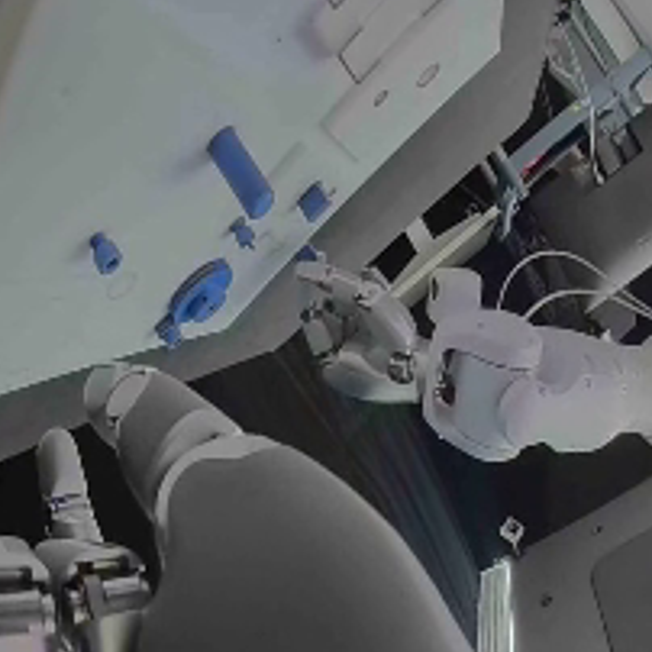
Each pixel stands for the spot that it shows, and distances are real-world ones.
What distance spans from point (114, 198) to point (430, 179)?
55.0 cm

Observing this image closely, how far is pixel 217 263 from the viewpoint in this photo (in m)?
0.355

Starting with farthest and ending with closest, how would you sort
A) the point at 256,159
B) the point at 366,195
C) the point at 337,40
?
the point at 366,195, the point at 256,159, the point at 337,40

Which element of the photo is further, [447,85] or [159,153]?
[447,85]

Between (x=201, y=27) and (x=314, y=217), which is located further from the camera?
(x=314, y=217)

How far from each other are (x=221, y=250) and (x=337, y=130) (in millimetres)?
116

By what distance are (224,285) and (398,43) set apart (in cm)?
20.5

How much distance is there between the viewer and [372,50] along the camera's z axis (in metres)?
0.233

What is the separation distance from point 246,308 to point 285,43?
0.359 meters

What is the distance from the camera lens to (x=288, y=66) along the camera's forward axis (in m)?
0.227

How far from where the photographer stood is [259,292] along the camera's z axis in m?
0.535

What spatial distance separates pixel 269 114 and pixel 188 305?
164 millimetres

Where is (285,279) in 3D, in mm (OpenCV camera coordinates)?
(-50, -48, 572)

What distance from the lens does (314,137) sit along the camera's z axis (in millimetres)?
312

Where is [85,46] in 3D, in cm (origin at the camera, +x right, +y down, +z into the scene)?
(-6.8, -7.7, 11.9)

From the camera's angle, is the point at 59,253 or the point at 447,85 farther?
the point at 447,85

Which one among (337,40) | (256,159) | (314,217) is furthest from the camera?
(314,217)

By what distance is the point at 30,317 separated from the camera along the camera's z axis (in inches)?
8.26

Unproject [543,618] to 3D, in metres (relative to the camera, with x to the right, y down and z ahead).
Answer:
(1.351, 1.200, 2.191)

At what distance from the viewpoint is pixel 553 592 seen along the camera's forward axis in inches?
90.12

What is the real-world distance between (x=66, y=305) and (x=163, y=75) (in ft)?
0.451

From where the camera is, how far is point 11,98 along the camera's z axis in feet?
0.351

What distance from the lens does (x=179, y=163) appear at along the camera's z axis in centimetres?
20.3
